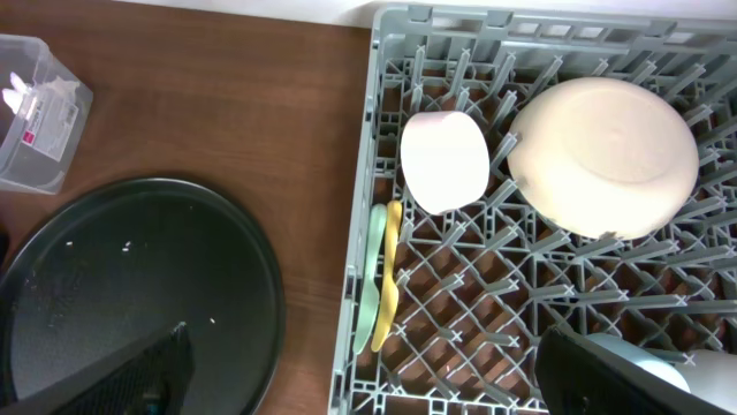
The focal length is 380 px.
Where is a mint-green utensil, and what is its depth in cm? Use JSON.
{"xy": [377, 218], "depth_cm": 45.2}
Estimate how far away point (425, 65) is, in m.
0.533
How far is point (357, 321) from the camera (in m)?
0.420
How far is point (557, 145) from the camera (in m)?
0.388
